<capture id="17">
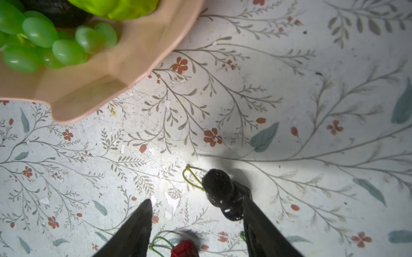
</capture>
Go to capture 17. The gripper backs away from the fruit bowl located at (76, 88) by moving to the right.
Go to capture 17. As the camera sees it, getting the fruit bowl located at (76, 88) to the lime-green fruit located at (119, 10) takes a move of 5.0 cm to the right, 4.3 cm up and 2.6 cm back.
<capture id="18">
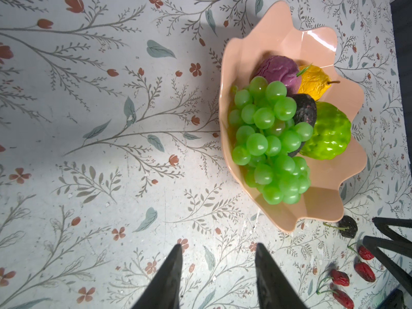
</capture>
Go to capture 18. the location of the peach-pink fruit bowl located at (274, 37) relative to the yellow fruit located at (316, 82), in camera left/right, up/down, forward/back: 5.3 cm to the left, 5.2 cm up and 0.1 cm back
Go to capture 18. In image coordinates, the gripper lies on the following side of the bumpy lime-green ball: left.
